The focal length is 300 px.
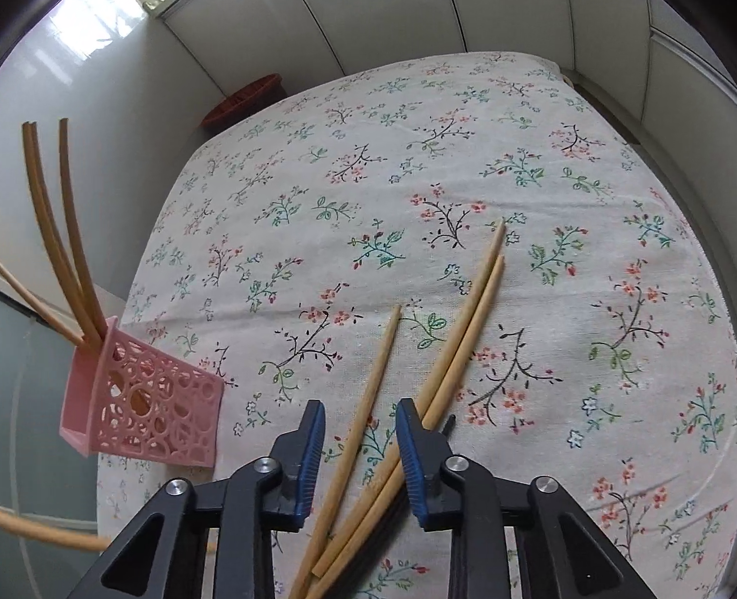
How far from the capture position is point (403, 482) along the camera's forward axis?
125 mm

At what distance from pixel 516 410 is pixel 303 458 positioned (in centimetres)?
10.3

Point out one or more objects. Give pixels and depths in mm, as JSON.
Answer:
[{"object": "floral tablecloth", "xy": [409, 159], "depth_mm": 229}, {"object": "single wooden chopstick", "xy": [360, 413], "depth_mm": 149}]

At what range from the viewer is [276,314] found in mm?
203

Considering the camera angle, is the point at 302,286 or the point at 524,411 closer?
the point at 524,411

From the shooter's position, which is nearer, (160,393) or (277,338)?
(160,393)

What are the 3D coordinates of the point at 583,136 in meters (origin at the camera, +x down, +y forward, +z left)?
(-0.150, 0.184, -0.188)

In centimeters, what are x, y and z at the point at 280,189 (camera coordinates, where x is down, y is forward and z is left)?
(-10.8, 26.9, 8.4)

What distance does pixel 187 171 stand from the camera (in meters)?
0.402

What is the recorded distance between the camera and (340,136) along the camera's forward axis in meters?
0.279

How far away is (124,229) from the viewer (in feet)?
1.478

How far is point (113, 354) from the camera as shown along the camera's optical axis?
112 millimetres

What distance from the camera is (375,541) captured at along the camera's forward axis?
0.114m

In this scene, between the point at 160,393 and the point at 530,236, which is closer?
the point at 160,393

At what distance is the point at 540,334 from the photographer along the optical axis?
13.8 centimetres

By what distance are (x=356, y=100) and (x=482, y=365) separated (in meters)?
0.334

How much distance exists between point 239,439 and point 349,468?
0.082 meters

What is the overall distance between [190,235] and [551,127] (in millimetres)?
389
